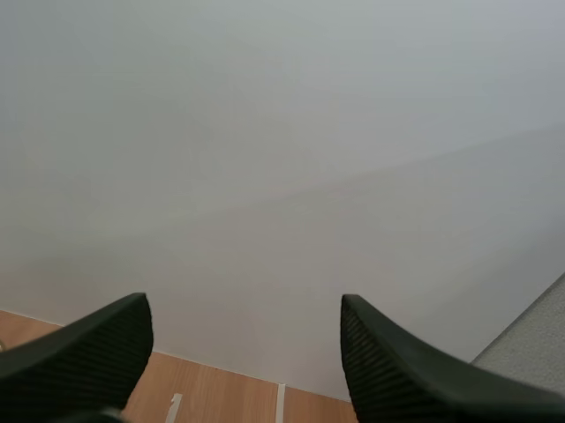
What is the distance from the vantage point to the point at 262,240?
43.6 cm

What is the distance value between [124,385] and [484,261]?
0.459m

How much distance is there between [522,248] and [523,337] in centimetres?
14.7

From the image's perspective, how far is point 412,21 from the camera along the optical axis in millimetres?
302

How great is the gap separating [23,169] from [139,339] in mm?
403

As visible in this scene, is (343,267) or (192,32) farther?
(343,267)

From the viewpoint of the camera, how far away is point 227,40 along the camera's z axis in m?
0.313

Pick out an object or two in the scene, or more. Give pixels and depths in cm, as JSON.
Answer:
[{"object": "white wall", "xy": [283, 158], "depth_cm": 37.6}]

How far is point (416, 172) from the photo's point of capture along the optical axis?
1.241 feet

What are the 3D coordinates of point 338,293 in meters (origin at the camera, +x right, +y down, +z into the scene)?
(0.074, 0.110, 0.478)

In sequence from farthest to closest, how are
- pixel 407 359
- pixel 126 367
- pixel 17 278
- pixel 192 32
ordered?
1. pixel 17 278
2. pixel 192 32
3. pixel 126 367
4. pixel 407 359

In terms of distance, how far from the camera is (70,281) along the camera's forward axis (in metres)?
0.497

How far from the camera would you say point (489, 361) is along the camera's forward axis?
1.708 feet

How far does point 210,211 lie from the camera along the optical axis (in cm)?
41.6

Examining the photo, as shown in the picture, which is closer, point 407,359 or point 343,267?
point 407,359

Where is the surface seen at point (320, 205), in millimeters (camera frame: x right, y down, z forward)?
(42, -10, 406)

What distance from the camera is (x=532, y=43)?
12.14 inches

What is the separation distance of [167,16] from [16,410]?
1.072 feet
